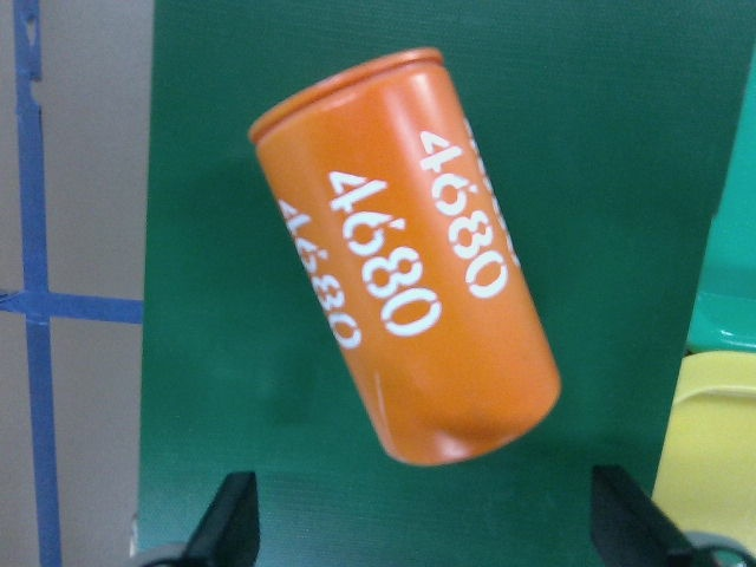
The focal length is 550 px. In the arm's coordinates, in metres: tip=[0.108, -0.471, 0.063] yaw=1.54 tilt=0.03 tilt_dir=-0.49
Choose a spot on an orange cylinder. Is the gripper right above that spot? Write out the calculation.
Orange cylinder: pixel (369, 156)
Where the gripper would land: (420, 481)
Gap right in the image ≈ -0.011 m
Gap up in the image ≈ 0.090 m
Image right, in the arm's axes = (cos(yaw), sin(yaw)) = (cos(1.54), sin(1.54)) = (0.031, 1.000)
Image up, in the arm's axes = (-sin(yaw), cos(yaw)) = (-1.000, 0.031)
Move = gap right * image right + gap up * image up = -0.011 * (0.031, 1.000) + 0.090 * (-1.000, 0.031) = (-0.090, -0.008) m
Goal = tip + move = (0.108, -0.471) + (-0.090, -0.008) = (0.018, -0.479) m
Length of the move = sqrt((-0.090)^2 + (-0.008)^2) = 0.090 m
Lined up (within 0.02 m)? 0.090 >= 0.02, so no
